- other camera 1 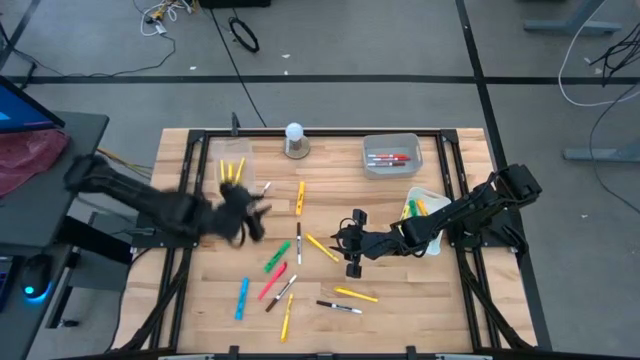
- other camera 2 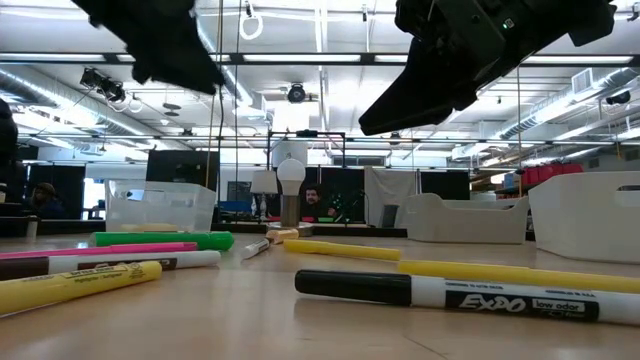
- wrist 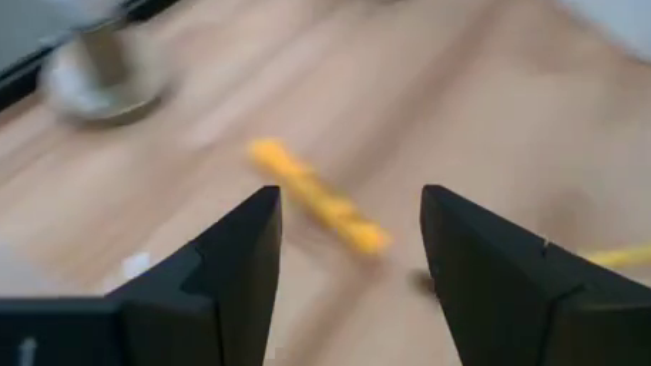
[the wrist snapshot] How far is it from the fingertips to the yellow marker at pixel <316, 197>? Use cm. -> approx. 20.5 cm
